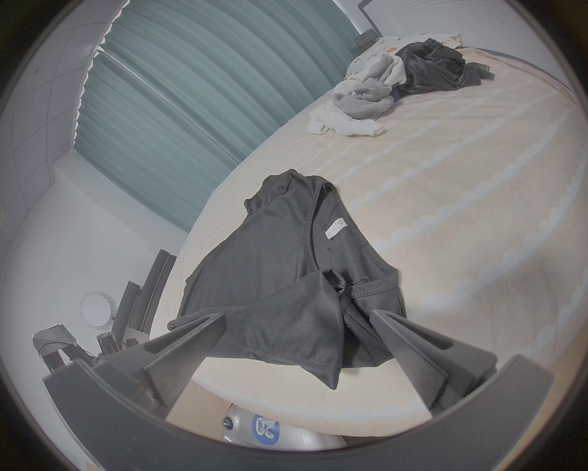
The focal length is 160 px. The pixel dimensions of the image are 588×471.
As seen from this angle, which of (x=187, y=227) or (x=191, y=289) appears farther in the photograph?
(x=187, y=227)

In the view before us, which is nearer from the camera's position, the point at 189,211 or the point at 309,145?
the point at 309,145

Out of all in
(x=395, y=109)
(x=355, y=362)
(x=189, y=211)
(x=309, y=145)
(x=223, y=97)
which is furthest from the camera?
(x=189, y=211)

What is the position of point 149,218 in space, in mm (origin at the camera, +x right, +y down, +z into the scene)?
(-2192, -254, 1887)

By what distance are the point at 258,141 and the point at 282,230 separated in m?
1.508

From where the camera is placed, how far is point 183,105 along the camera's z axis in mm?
1061

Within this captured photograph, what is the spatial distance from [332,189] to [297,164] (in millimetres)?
214

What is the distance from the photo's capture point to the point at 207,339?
0.225 feet

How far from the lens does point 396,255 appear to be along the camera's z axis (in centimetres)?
14.3

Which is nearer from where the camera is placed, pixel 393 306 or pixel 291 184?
pixel 393 306

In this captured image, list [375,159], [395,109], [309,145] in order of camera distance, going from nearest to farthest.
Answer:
[375,159]
[395,109]
[309,145]

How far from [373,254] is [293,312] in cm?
10.5

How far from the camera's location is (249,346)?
16.1 centimetres

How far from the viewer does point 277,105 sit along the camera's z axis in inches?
46.46

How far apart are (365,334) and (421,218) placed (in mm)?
129

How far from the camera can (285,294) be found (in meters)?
0.174

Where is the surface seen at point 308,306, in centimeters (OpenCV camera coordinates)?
(1.5, 6.8, 14.6)

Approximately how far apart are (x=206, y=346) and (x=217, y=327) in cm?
1.5

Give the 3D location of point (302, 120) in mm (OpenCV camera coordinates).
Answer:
(47, -616, 736)

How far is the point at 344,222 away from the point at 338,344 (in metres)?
0.144

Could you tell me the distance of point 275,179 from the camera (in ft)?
1.407

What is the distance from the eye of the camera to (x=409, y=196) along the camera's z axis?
0.163 m

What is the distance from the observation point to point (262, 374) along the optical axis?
0.156 meters
